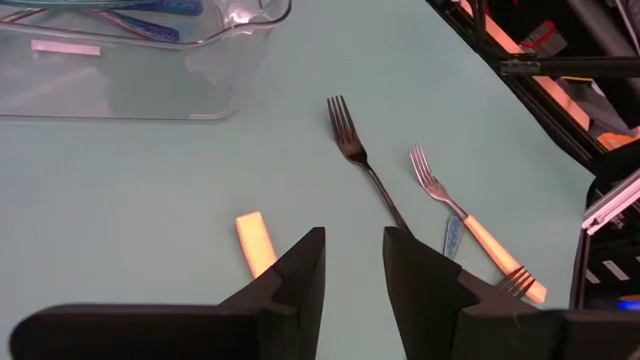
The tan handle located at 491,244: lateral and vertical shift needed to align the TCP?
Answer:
15.9 centimetres right, then 11.4 centimetres down
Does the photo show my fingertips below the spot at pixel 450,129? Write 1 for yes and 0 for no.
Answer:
1
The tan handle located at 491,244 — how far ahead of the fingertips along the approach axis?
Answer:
around 18.8 centimetres
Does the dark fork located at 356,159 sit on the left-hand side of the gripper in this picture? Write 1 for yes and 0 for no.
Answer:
0
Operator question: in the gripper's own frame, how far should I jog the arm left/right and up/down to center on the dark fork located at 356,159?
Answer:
2.1 centimetres right, then 2.8 centimetres down
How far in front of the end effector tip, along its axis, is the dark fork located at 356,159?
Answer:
around 19.8 centimetres
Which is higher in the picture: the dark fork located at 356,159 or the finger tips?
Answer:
the dark fork located at 356,159
